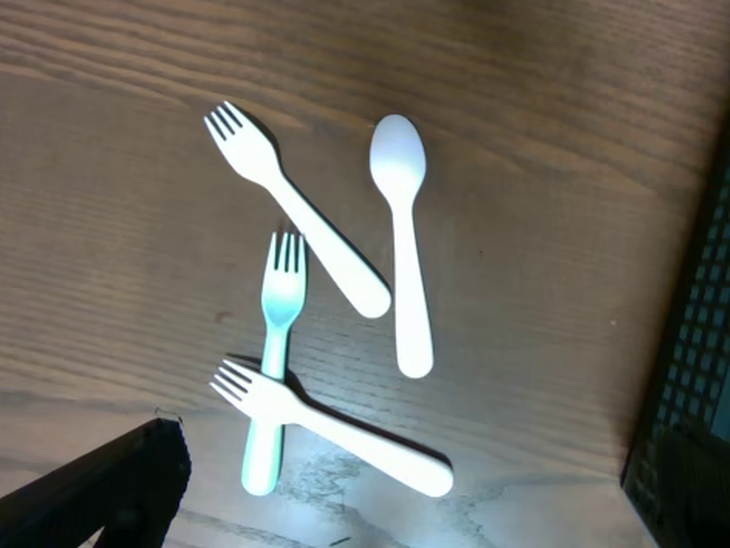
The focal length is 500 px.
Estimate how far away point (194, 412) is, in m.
0.309
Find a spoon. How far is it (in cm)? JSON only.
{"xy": [398, 161], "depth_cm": 30.4}
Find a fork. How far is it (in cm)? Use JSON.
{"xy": [249, 390], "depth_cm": 30.3}
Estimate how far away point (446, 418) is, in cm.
31.5
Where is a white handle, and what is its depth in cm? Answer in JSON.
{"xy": [359, 284], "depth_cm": 30.7}
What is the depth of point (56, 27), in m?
0.301
